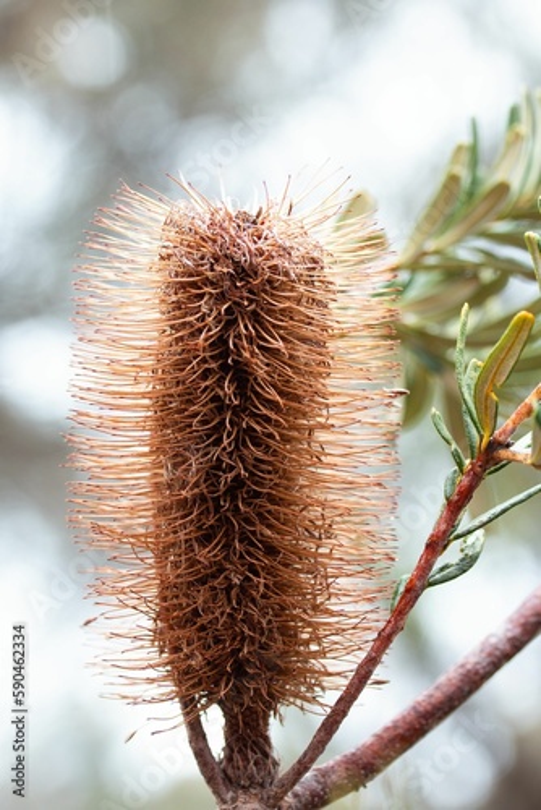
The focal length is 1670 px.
Quick one: the spot at pixel [263, 213] or the green leaf at [499, 371], which is farther out from the camera?

The spot at pixel [263, 213]

How far back from the lens is the reddish brown branch at [392, 624]? Report lengths in inches.

13.9 in

Depth estimate for the brown flower cone, please. Report lengths in inches.

15.4 in

Depth to the narrow green leaf at [467, 383], please. Report lengths in inches.

14.2 in

